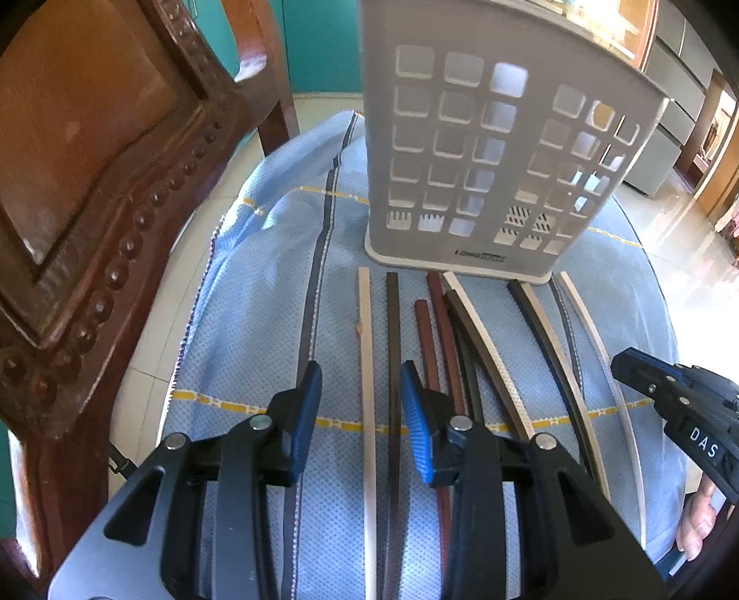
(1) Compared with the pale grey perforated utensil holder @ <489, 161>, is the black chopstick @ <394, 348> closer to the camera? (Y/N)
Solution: N.
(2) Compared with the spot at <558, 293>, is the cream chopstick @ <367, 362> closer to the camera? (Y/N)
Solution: Y.
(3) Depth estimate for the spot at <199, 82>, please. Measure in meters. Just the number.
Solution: 0.098
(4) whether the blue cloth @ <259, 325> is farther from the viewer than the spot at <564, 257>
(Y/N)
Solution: N.
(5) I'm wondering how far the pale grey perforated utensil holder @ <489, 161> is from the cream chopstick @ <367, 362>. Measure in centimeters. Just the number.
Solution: 11.0
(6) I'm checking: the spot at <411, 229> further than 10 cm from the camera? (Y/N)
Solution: Y.
